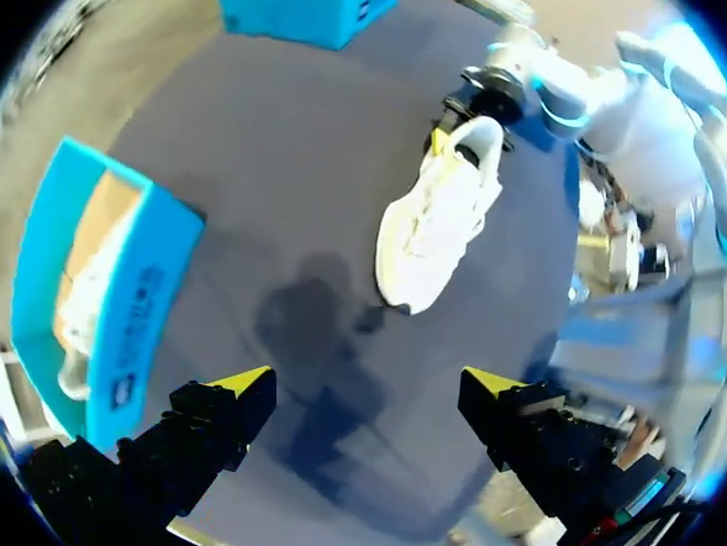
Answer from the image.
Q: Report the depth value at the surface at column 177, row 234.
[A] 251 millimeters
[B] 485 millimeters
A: A
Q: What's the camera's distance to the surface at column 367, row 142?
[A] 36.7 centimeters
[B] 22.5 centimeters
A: A
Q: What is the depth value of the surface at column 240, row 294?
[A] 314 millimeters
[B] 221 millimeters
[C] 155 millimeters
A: A
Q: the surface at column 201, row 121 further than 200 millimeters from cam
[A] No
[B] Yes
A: B
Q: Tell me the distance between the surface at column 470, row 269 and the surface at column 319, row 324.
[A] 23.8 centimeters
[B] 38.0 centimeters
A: A
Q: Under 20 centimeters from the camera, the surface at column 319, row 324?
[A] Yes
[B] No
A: B
